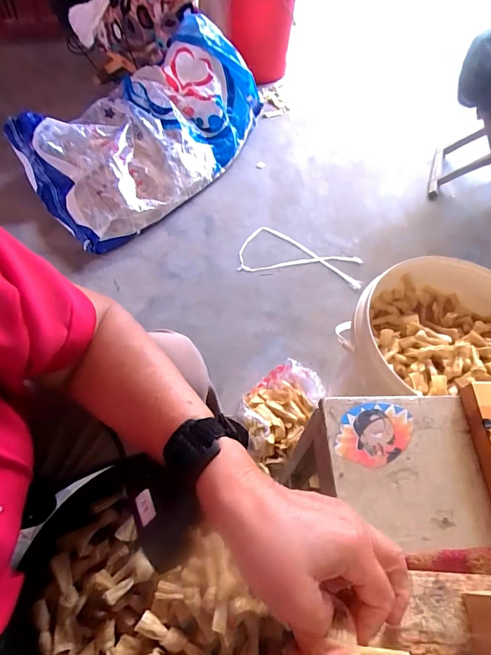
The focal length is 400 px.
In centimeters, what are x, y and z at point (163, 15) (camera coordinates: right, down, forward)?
(-24.5, -93.2, 115.9)

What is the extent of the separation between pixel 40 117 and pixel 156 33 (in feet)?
1.549

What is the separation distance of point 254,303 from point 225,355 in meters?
0.174

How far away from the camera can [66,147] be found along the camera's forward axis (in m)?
1.083

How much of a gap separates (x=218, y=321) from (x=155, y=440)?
713mm

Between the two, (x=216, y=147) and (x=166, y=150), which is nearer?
(x=166, y=150)

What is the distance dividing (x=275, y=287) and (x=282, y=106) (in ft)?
2.890

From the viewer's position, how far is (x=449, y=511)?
1.214 feet

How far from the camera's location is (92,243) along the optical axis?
3.402 ft

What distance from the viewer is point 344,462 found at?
38.9cm

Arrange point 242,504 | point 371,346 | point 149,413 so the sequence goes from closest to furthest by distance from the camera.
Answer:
point 242,504, point 149,413, point 371,346

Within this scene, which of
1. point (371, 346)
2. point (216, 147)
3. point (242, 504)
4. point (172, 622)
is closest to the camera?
point (242, 504)

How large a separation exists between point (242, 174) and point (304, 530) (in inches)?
49.15

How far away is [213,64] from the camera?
1.138m

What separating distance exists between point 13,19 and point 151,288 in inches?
54.70

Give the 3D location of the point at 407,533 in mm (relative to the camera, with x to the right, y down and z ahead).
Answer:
(145, 184, 357)

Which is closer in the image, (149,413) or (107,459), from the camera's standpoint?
(149,413)

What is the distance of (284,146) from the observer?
138.3 centimetres

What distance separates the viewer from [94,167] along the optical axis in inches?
42.65

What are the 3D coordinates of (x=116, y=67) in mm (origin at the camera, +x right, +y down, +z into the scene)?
(-472, -958, 1436)

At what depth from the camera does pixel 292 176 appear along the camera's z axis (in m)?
1.284

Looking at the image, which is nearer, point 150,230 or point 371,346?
point 371,346

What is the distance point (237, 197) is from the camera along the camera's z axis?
123.7cm
